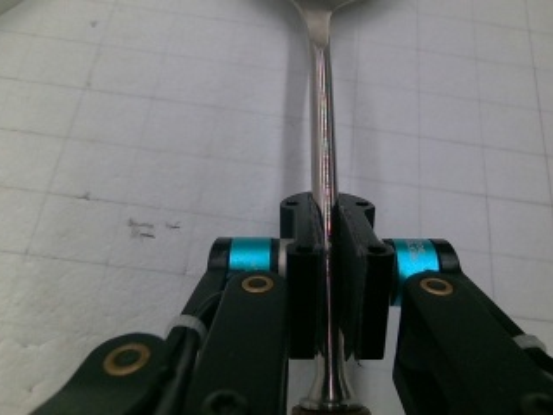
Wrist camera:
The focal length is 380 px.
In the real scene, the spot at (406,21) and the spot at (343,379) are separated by 14.0 centimetres, point to point.
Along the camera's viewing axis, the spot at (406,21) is 15.2 centimetres out.
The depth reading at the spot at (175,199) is 12.1 centimetres.
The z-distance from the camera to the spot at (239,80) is 13.7 centimetres.
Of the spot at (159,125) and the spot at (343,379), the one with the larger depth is the spot at (159,125).
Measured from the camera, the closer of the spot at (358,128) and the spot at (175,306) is the spot at (175,306).
